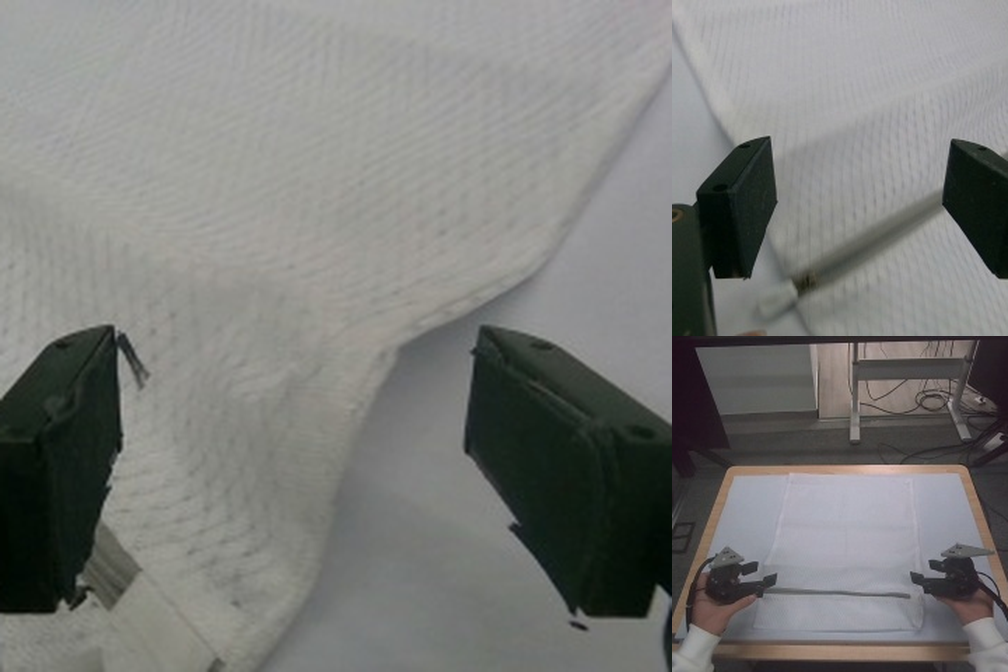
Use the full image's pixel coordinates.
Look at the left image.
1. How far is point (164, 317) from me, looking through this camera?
0.182 m
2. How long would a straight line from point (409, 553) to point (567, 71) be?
0.174 m
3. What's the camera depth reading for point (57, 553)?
0.067 m
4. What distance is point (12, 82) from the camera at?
0.254 m
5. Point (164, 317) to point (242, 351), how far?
0.029 m
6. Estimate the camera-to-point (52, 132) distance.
0.234 m
